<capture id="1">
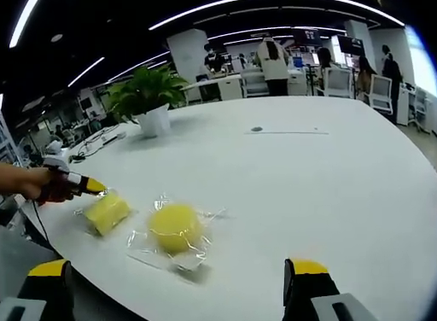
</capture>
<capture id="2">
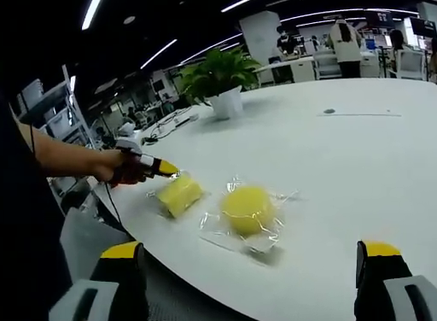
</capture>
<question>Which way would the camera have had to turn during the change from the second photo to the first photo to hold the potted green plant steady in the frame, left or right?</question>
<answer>left</answer>
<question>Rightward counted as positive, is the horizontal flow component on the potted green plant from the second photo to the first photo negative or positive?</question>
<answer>negative</answer>
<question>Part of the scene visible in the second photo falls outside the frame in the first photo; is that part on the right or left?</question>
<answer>left</answer>
